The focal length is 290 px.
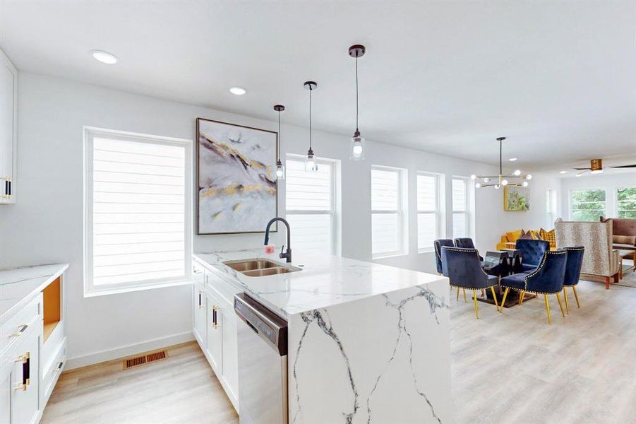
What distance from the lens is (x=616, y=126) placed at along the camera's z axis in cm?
388

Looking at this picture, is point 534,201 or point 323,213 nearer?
point 323,213

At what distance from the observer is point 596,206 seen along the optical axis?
30.8ft

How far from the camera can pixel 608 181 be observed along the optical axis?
898 centimetres

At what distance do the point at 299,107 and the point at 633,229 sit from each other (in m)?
9.76

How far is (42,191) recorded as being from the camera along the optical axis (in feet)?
8.07

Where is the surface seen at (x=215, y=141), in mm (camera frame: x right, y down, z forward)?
(-1129, -775, 3207)

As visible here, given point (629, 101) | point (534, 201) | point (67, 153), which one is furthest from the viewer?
point (534, 201)

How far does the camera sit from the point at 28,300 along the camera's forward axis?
1574 mm

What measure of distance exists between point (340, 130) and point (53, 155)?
313 cm

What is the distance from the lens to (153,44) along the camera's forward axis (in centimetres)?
202

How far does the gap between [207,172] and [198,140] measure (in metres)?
0.34

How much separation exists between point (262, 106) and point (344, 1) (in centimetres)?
176

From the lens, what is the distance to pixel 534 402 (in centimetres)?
209

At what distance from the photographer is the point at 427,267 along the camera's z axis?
18.1ft

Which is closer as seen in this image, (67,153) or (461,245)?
(67,153)

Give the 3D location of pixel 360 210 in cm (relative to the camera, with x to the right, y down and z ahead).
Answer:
(66, -3, 450)

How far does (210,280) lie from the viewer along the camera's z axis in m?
2.41

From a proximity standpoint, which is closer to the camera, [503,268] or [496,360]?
[496,360]

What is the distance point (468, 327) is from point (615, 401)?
1373 mm

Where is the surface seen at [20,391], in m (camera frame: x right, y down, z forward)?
(-1.52, 0.92, 1.49)

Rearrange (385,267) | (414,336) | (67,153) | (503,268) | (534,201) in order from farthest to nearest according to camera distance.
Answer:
(534,201) > (503,268) > (67,153) > (385,267) > (414,336)

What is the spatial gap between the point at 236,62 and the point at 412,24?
131 centimetres
